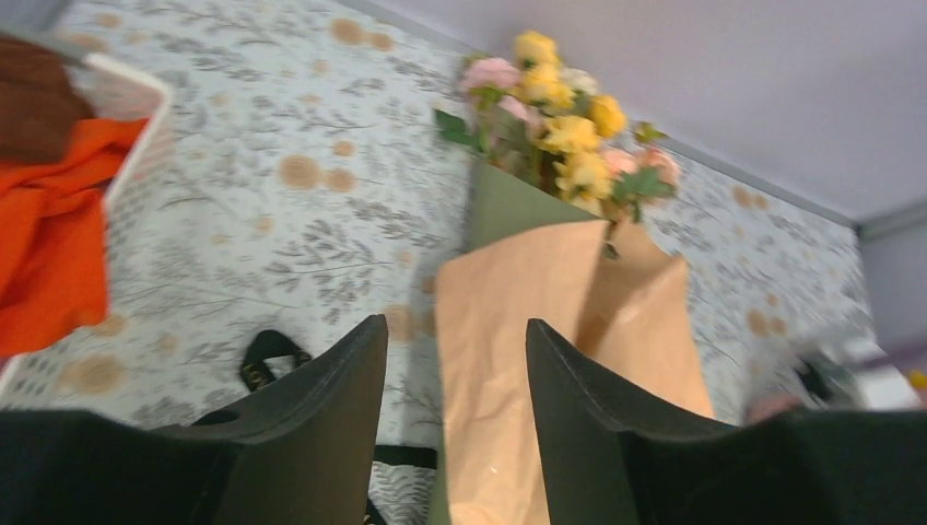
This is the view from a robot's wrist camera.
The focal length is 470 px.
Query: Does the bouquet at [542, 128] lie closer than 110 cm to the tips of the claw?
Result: yes
